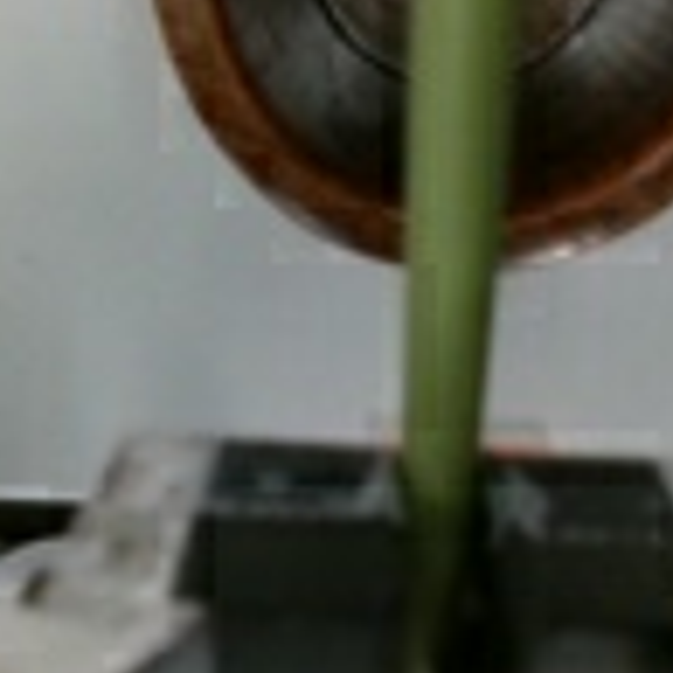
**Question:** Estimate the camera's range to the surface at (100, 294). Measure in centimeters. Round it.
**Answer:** The surface at (100, 294) sits about 32 cm away.

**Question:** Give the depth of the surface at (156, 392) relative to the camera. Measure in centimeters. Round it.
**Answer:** The camera is 34 cm from the surface at (156, 392).

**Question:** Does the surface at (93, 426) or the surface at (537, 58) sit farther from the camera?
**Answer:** The surface at (93, 426) lies farther out.

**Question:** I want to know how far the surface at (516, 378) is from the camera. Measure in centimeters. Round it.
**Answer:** Its depth is about 32 cm.

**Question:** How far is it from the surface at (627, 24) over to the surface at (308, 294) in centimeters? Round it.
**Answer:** They're about 13 cm apart.

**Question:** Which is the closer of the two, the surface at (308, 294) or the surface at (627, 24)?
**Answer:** The surface at (627, 24), I think.

